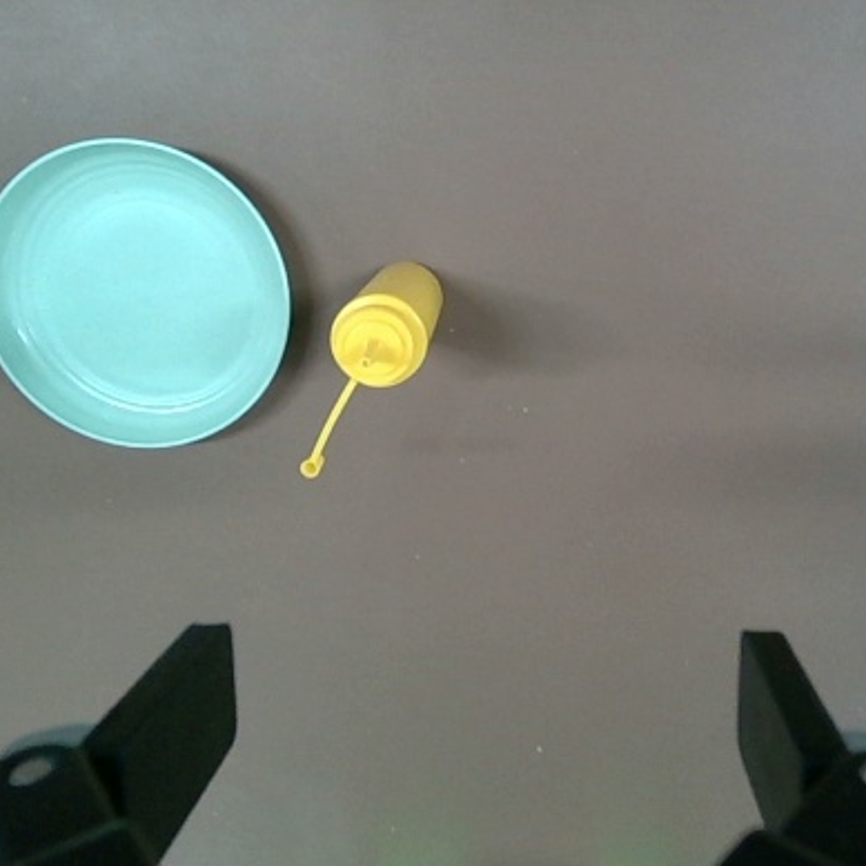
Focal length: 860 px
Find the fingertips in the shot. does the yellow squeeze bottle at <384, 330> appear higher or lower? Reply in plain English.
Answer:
The yellow squeeze bottle at <384, 330> is higher in the shot.
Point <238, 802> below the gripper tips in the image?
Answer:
Yes.
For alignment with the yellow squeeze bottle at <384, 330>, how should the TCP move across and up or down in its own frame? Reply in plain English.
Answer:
0.067 m to the left and 0.032 m up, then it's aligned.
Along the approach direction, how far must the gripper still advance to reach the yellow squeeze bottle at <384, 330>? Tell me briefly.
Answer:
0.259 m.
